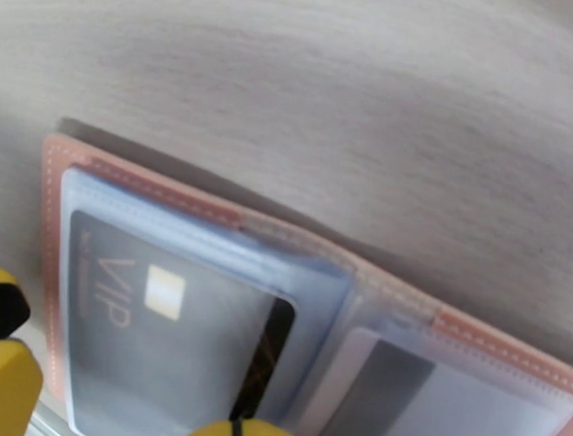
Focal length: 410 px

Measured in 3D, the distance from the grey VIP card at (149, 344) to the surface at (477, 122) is 0.090 m.
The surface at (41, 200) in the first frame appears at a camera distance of 0.106 m.
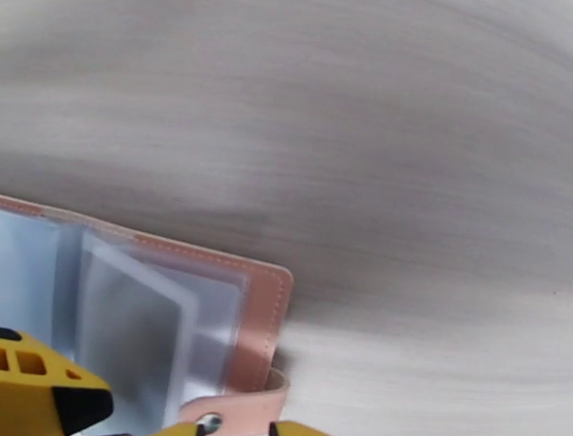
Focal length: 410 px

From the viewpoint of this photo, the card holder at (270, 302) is 0.143 m away.
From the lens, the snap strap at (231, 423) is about 0.127 m away.
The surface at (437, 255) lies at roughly 0.142 m from the camera.
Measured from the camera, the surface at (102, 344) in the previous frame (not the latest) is 0.104 m away.
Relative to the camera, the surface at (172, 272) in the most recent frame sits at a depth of 0.140 m.
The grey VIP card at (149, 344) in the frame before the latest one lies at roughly 0.097 m from the camera.
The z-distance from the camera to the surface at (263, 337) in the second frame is 0.143 m.
